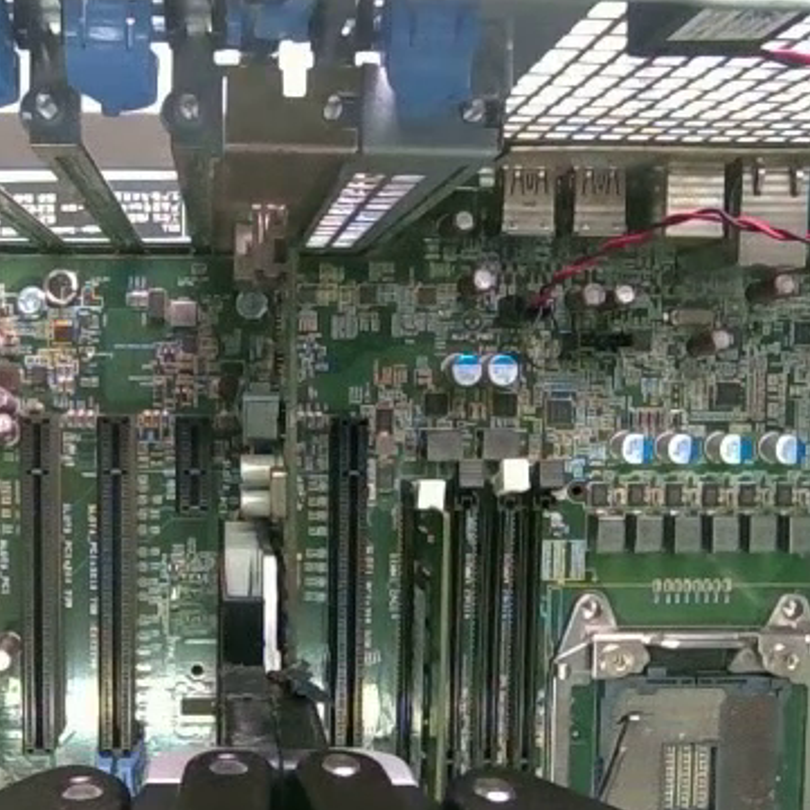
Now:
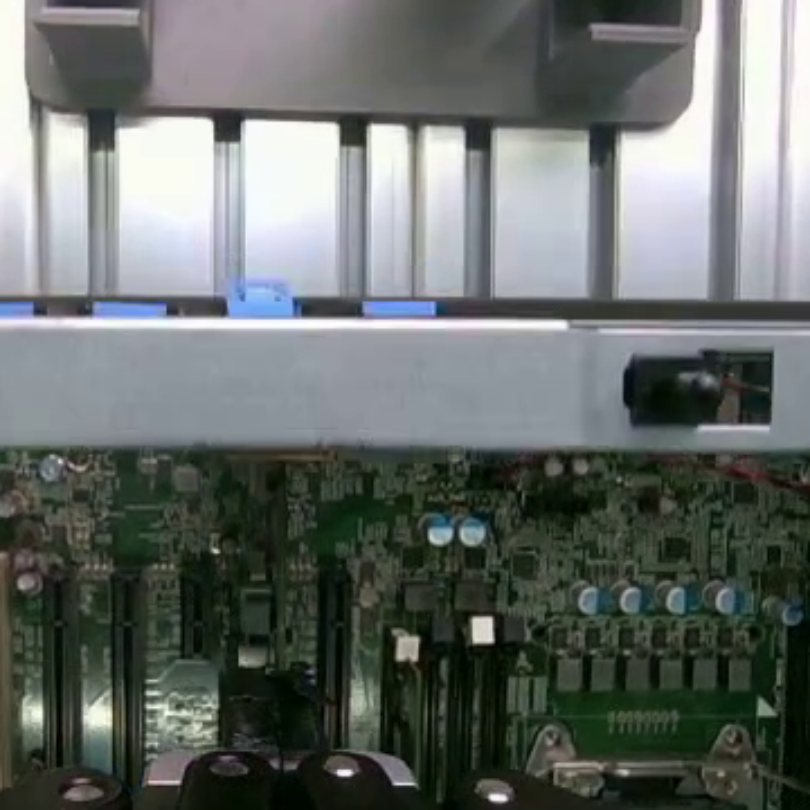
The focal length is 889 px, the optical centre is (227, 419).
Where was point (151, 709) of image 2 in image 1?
[144, 572]
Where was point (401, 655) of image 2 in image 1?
[424, 503]
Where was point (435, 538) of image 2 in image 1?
[461, 378]
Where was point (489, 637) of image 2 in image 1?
[523, 483]
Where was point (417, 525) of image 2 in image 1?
[440, 366]
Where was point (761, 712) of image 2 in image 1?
out of view
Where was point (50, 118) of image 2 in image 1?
out of view
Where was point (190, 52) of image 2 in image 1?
out of view
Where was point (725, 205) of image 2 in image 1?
hidden
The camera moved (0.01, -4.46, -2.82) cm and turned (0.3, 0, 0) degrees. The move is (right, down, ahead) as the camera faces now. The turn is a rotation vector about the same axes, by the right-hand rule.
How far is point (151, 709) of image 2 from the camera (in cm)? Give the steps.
In image 1: (144, 572)
Lens distortion: small
With the camera's turn undone = (144, 572) rotated by (-0.3, 0, 0) degrees = (144, 577)
Shift in y = 577 − 709 = -132 px
Pixels from centre = 577 − 419 = 158 px
Depth = (focal length × move down − pixels from centre × move ahead) ÷ shift = (889 × (-4.46) − 158 × (-2.82)) ÷ (-132) = (-3964.94 − (-445.56)) ÷ (-132) = -3519.38 ÷ (-132) = 26.7 cm
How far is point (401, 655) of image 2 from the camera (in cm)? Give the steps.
In image 1: (424, 503)
Lens distortion: small
With the camera's turn undone = (424, 503) rotated by (-0.3, 0, 0) degrees = (424, 508)
Shift in y = 508 − 655 = -147 px
Pixels from centre = 508 − 419 = 89 px
Depth = (focal length × move down − pixels from centre × move ahead) ÷ shift = (889 × (-4.46) − 89 × (-2.82)) ÷ (-147) = (-3964.94 − (-250.98)) ÷ (-147) = -3713.96 ÷ (-147) = 25.3 cm
